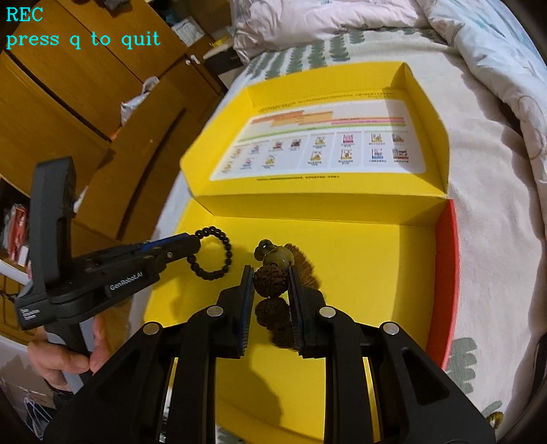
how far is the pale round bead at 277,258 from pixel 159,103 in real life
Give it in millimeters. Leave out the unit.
1086
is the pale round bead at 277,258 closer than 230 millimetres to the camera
Yes
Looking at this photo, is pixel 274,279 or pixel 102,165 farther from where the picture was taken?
pixel 102,165
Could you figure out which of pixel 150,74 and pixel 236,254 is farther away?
pixel 150,74
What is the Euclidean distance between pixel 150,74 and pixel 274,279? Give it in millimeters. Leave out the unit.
1372
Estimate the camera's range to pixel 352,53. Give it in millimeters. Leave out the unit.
366
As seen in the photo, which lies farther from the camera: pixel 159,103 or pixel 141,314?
pixel 159,103
